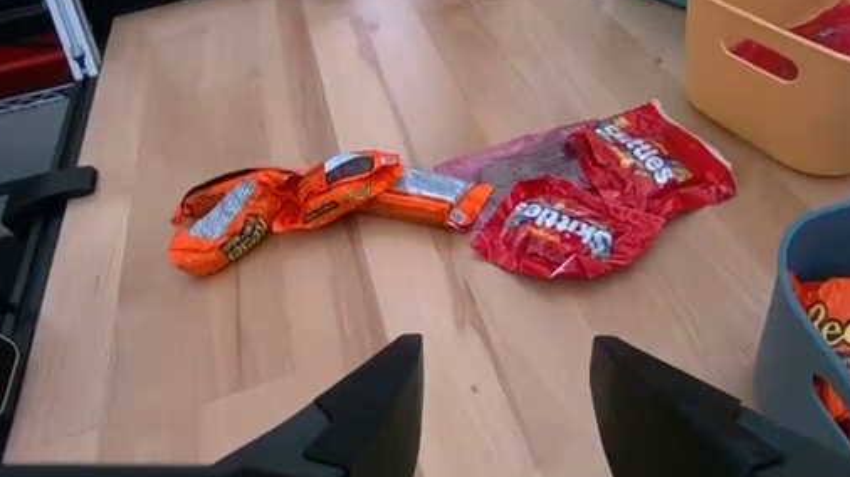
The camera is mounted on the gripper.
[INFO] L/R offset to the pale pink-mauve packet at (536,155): Right: 0.036 m.
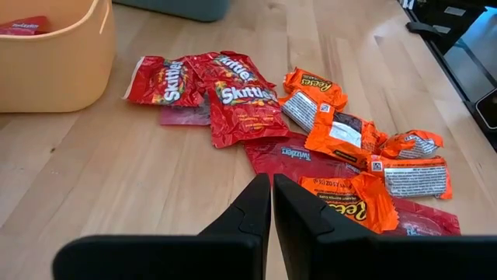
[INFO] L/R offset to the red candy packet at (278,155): Right: 0.013 m.
